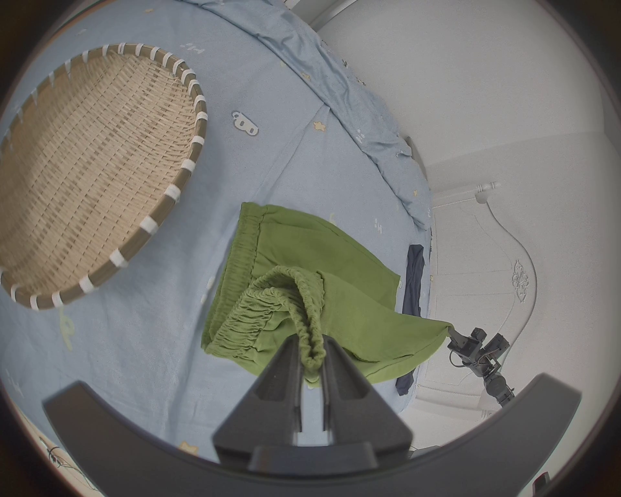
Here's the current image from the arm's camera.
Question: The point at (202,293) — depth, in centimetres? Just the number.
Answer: 16.1

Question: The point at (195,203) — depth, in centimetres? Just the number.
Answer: 16.6

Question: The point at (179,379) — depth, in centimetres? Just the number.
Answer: 12.5

